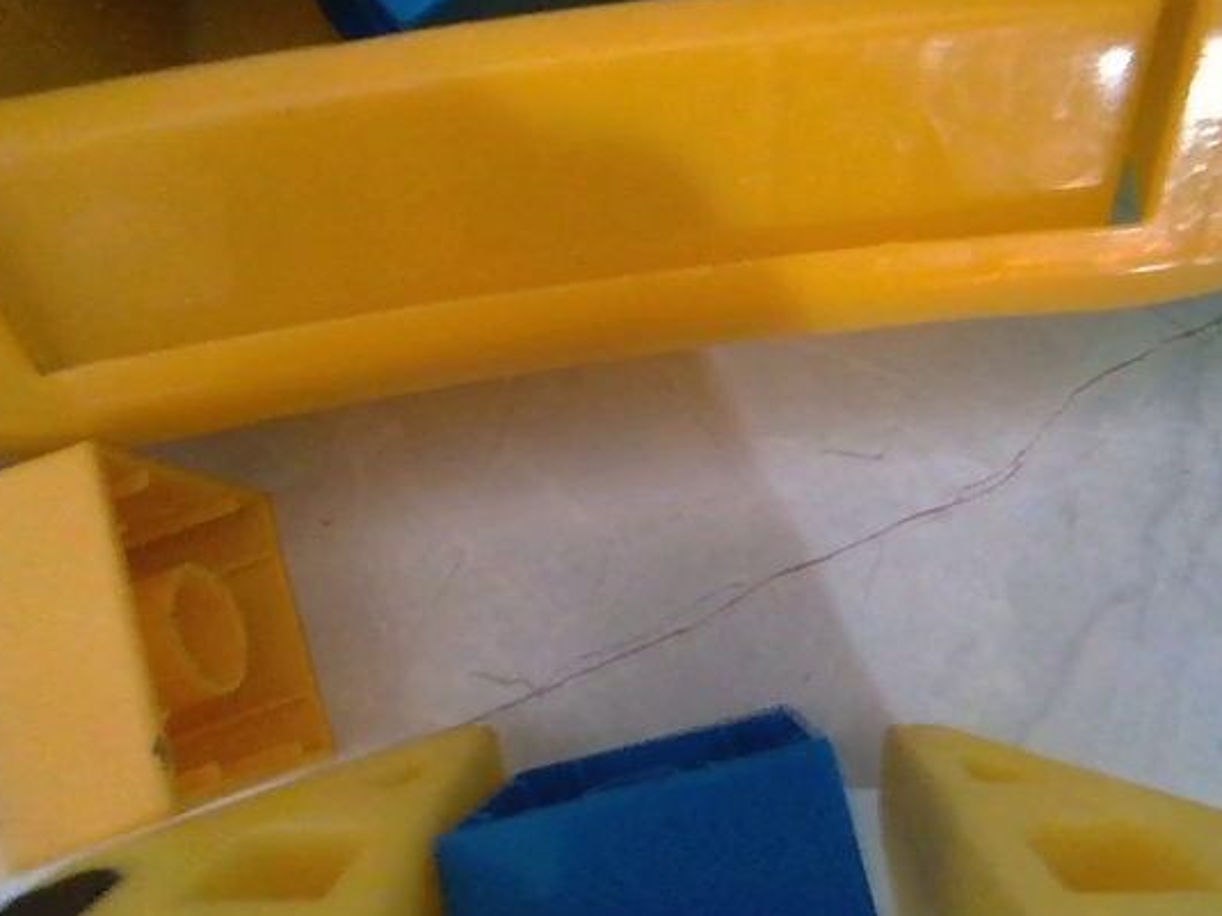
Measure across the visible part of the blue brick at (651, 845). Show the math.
True size ≈ 3.2 cm
Endpoints: (437, 845), (857, 845)
Apparent size = 857 - 437 = 420 px
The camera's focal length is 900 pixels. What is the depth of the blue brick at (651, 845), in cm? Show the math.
Depth = focal length · true size / apparent size = 900 · 3.2 / 420 = 6.9 cm
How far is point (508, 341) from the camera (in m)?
0.071
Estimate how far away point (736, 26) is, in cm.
6.2
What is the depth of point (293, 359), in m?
0.070
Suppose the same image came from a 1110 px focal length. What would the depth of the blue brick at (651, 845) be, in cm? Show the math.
Depth = focal length · true size / apparent size = 1110 · 3.2 / 420 = 8.5 cm
